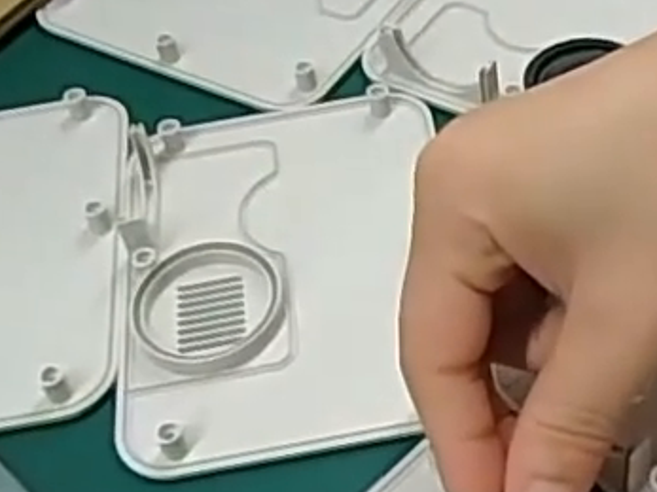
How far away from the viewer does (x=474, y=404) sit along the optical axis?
0.25 m

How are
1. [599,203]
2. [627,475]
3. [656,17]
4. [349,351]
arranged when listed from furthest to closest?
[656,17]
[349,351]
[627,475]
[599,203]

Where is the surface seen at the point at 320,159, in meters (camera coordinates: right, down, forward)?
(-0.002, -0.027, 0.363)

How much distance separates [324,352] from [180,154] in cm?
9.5

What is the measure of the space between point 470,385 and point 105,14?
9.41 inches

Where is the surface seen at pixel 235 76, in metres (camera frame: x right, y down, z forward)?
(-0.031, -0.057, 0.393)

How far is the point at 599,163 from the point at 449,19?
0.591 ft

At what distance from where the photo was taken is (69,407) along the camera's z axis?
31.7 cm

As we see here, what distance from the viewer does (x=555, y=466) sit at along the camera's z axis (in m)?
0.24

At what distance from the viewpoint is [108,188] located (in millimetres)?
367

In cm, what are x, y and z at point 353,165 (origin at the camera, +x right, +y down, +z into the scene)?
(0.8, -2.5, 36.1)

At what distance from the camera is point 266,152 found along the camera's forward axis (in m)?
0.37

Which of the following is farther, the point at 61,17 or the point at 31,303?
the point at 61,17

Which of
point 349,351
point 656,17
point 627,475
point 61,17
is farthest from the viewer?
point 61,17

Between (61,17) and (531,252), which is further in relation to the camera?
(61,17)

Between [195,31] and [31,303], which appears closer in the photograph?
[31,303]

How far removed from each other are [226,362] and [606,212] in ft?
0.42

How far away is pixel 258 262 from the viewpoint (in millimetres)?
335

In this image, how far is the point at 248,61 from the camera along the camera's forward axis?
1.300 ft

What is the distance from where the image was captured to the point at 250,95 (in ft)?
1.27

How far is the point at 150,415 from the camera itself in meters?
0.31

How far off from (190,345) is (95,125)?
0.327 ft

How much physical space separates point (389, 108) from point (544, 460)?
0.16 meters
